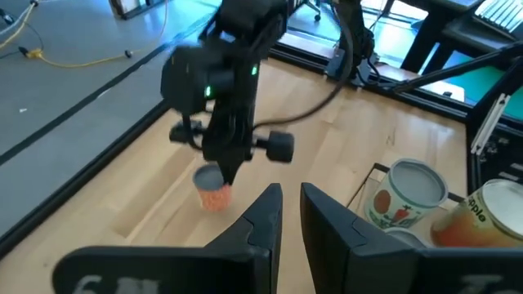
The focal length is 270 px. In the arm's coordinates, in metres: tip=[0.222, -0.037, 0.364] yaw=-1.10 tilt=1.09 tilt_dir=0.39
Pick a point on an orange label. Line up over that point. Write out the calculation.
Orange label: at (214, 189)
Going straight down, the gripper lands: below the image
Gap right in the image ≈ -0.051 m
Gap up in the image ≈ 0.189 m
Image right, in the arm's axes = (cos(yaw), sin(yaw)) = (cos(-1.10), sin(-1.10)) = (0.454, -0.891)
Image up, in the arm's axes = (-sin(yaw), cos(yaw)) = (0.891, 0.454)
Move = gap right × image right + gap up × image up = -0.051 × (0.454, -0.891) + 0.189 × (0.891, 0.454) = (0.145, 0.131) m
Target = tip + move = (0.222, -0.037) + (0.145, 0.131) = (0.367, 0.094) m
Distance to move = √(0.145² + 0.131²) = 0.195 m
Lined up already (within 0.02 m)? 0.195 ≥ 0.02, so no
